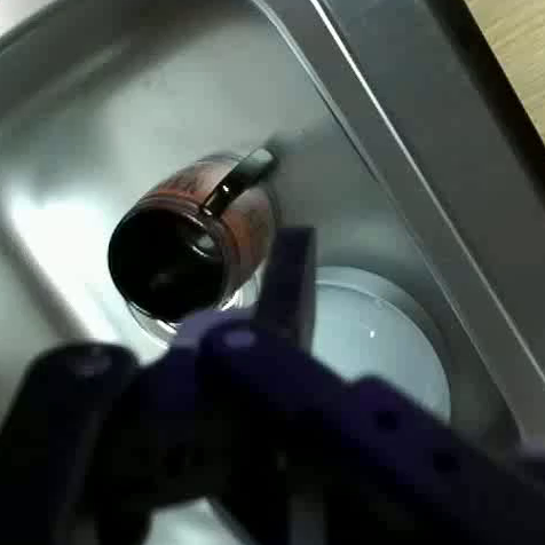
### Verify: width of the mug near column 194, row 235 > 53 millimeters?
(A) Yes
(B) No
(A) Yes

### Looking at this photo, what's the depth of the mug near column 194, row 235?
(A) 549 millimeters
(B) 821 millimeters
(A) 549 millimeters

